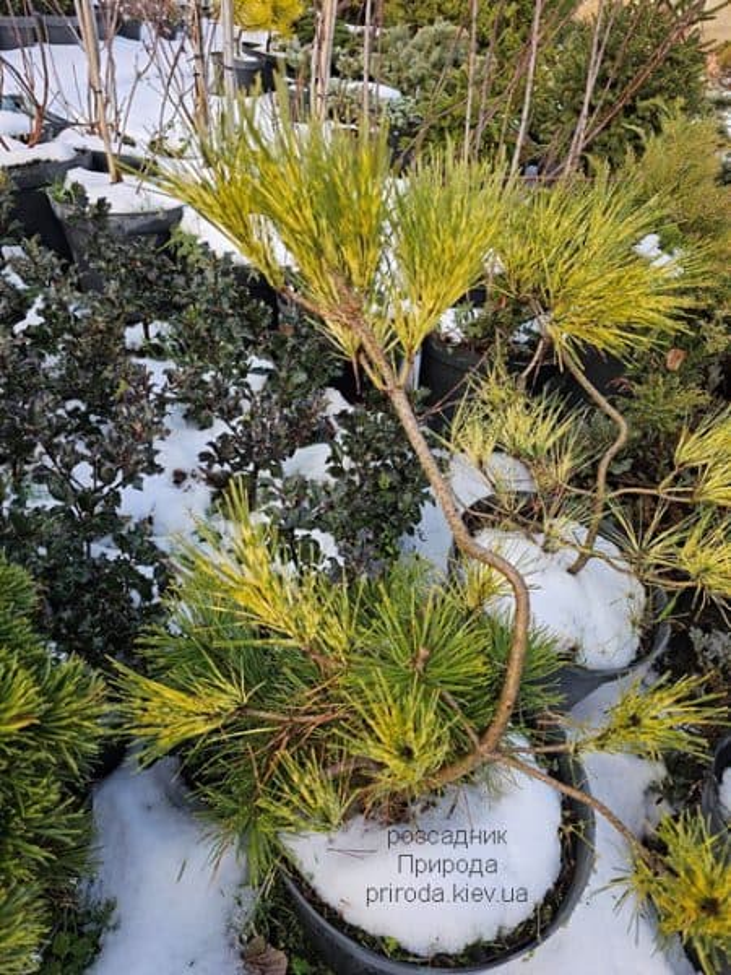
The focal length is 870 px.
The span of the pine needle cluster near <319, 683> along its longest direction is 37.4 cm.
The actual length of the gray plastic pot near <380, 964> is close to 28.9 cm.
